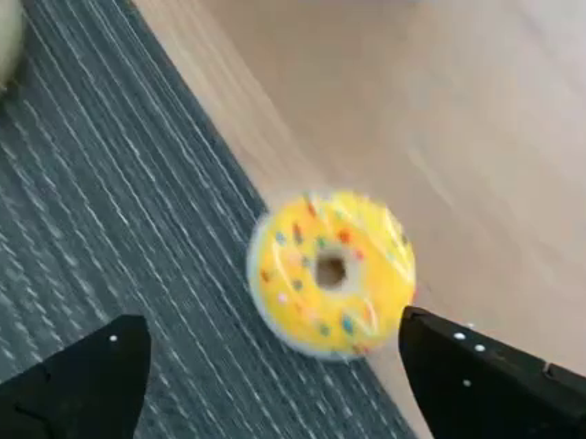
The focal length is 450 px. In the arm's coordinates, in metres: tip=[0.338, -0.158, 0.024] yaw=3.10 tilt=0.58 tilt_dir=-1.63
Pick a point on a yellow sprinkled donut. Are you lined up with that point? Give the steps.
Yellow sprinkled donut: at (331, 272)
Spot straight below the gripper: (272, 328)
Error right in the image: about 0.016 m
Error up in the image: about 0.016 m
Image right, in the arm's axes = (cos(yaw), sin(yaw)) = (cos(3.10), sin(3.10)) = (-0.999, 0.042)
Image up, in the arm's axes = (-sin(yaw), cos(yaw)) = (-0.042, -0.999)
Move = error right * image right + error up * image up = 0.016 * (-0.999, 0.042) + 0.016 * (-0.042, -0.999) = (-0.017, -0.015) m
New position = tip + move = (0.338, -0.158) + (-0.017, -0.015) = (0.321, -0.173) m
Length of the move = sqrt((-0.017)^2 + (-0.015)^2) = 0.023 m
Lined up (within 0.02 m)? 0.023 >= 0.02, so no
